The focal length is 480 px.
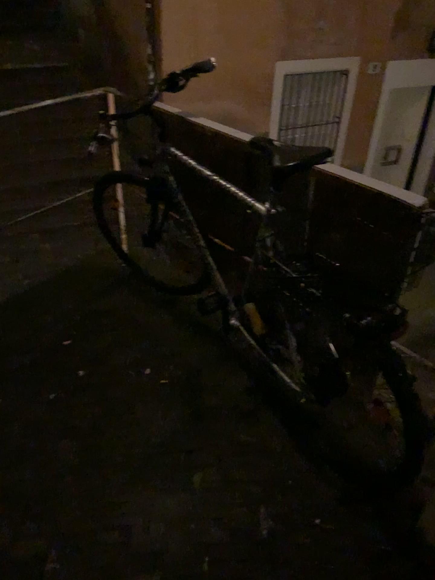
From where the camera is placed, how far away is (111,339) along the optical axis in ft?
7.07

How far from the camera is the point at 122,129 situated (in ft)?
6.30

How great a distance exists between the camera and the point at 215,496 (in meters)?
1.54

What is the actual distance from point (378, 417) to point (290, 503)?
0.40m

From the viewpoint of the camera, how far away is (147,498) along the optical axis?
1.52m

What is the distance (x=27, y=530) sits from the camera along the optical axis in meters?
1.42

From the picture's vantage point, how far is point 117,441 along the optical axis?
1705 millimetres

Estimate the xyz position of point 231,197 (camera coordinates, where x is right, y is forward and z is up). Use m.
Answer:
(0.06, 1.97, 0.35)

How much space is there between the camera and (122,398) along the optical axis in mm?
1872

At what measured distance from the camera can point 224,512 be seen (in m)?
1.50

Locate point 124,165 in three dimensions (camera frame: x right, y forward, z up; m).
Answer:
(-0.39, 2.05, 0.50)

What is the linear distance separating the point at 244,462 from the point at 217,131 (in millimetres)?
1221

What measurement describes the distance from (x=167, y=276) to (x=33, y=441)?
103 centimetres

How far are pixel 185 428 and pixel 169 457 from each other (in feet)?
0.46

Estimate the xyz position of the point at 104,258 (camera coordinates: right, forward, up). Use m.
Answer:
(-0.64, 2.73, 0.14)

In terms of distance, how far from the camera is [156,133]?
70.2 inches
